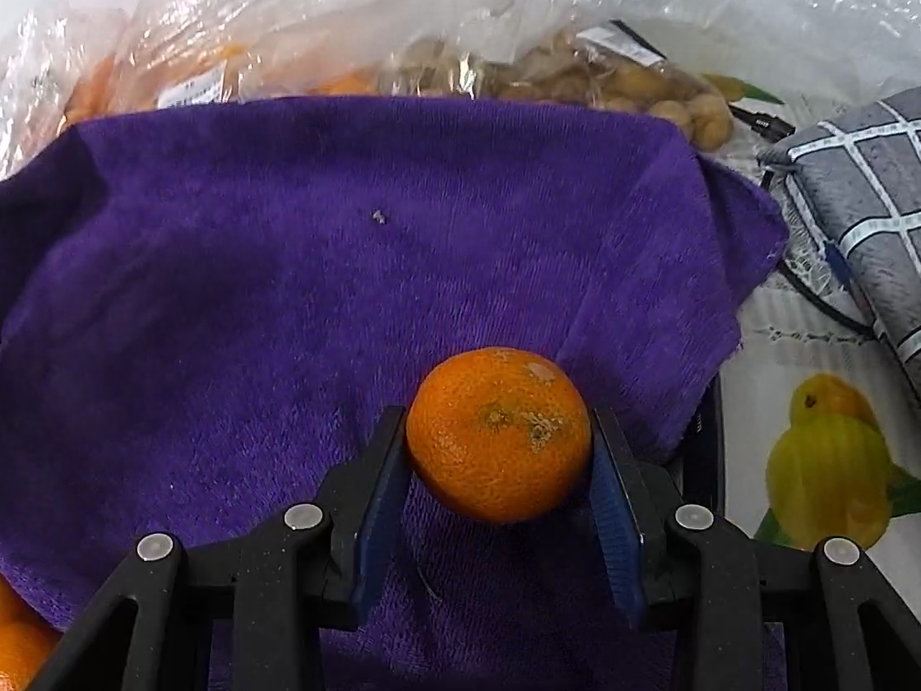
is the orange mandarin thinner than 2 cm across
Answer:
No
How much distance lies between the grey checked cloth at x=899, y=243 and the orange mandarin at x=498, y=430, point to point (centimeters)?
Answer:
~15.3 cm
